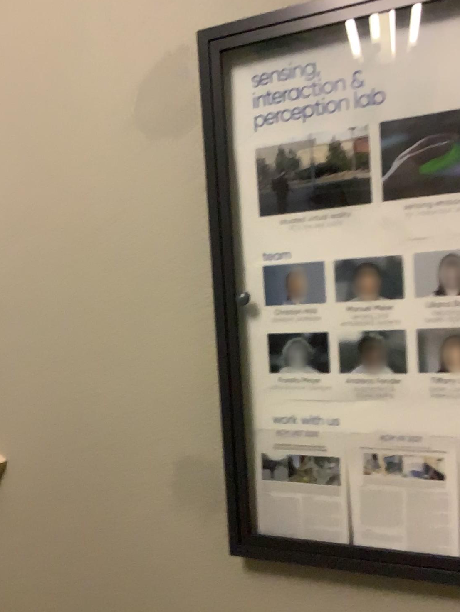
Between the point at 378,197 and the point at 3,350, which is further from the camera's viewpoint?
the point at 3,350

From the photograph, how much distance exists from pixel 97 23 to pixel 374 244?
86 centimetres

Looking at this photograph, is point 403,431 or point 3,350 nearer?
point 403,431

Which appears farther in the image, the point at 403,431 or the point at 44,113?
the point at 44,113

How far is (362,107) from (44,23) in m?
0.86

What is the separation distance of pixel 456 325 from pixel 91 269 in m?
0.87

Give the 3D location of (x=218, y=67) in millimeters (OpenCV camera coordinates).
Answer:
(-23, -512, 1448)

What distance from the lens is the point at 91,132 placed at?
1628mm

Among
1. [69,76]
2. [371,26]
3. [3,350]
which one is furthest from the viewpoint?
[3,350]

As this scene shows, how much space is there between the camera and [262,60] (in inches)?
55.6

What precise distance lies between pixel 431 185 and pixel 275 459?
649 millimetres

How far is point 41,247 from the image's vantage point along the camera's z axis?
5.63ft

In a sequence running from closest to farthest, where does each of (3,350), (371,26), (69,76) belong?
(371,26) → (69,76) → (3,350)

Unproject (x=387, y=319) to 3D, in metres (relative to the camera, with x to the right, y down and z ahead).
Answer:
(0.31, 0.03, 1.32)

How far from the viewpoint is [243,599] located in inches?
59.1

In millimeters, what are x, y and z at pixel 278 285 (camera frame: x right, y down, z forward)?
(102, -44, 1413)

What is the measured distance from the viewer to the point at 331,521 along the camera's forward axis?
138 cm

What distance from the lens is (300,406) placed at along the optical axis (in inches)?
55.5

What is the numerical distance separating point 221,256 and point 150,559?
76cm

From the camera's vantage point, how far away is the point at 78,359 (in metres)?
1.68

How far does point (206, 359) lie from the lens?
151cm

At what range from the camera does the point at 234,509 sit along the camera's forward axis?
4.73 feet

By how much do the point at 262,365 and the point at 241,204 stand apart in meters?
0.35
